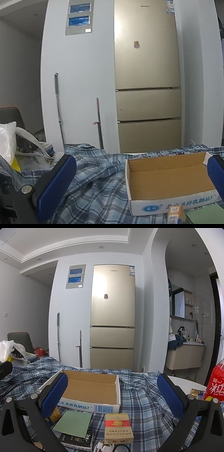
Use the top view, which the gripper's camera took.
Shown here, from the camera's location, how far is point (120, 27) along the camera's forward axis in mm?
1133

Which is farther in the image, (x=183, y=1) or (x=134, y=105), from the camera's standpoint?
(x=183, y=1)

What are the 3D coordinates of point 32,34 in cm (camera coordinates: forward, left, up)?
(312.9, 199.7, 180.5)

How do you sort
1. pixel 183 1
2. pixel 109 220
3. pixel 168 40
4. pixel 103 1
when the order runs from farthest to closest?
1. pixel 103 1
2. pixel 183 1
3. pixel 168 40
4. pixel 109 220

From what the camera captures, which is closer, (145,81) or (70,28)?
(145,81)

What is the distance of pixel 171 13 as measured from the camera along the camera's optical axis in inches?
42.52

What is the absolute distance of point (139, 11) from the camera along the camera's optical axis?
1.100 meters

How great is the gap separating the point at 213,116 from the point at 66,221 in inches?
57.34

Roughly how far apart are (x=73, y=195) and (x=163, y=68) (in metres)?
1.108

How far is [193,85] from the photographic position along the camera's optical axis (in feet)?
4.677

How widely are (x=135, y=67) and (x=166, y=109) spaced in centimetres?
40.9

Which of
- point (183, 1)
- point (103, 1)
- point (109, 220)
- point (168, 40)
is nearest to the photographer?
point (109, 220)

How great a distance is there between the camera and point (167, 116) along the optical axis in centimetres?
120.2

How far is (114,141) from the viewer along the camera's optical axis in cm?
178.1

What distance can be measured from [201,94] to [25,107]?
11.026ft

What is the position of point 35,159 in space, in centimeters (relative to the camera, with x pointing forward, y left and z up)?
(42.8, 23.8, -14.0)

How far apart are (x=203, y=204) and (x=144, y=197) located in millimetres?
124

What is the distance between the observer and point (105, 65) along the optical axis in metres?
1.678

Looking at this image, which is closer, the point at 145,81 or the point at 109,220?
the point at 109,220

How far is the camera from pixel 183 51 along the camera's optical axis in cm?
159.2

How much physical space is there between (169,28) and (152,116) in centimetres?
74.2

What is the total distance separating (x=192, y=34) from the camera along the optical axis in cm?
132.2

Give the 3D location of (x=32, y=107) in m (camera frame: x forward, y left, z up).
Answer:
(3.433, 1.922, 0.110)
